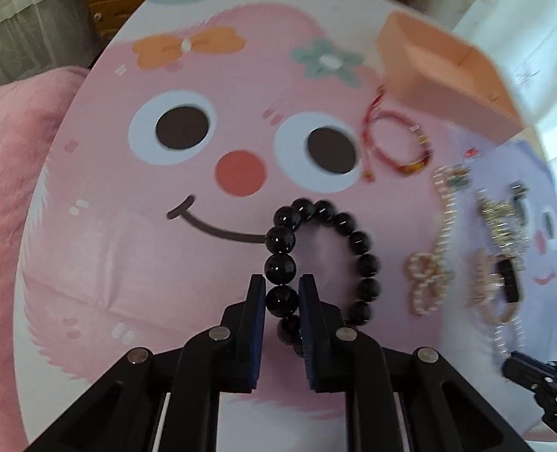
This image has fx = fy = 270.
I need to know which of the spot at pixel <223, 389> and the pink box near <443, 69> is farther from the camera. The pink box near <443, 69>
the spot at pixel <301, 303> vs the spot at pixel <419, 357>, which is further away The spot at pixel <301, 303>
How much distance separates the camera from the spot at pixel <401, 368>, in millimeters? Around 66 mm
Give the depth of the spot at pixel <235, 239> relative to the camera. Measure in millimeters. Around 162 mm
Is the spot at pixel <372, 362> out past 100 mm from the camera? No
